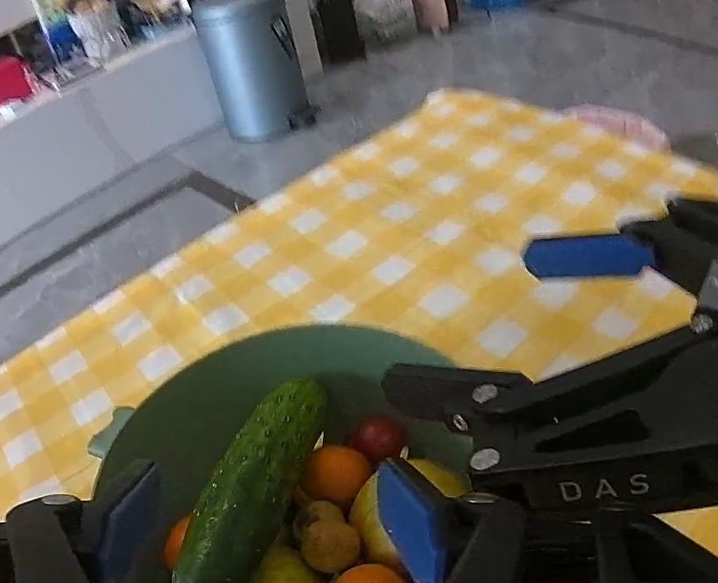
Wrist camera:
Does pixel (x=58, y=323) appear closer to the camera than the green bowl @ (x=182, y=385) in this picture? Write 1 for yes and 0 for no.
0

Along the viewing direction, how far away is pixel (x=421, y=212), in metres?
0.548

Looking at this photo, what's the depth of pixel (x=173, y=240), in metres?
1.371

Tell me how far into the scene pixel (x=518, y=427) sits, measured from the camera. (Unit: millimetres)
153

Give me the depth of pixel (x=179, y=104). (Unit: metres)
1.696

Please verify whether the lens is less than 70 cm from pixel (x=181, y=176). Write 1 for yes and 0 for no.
0

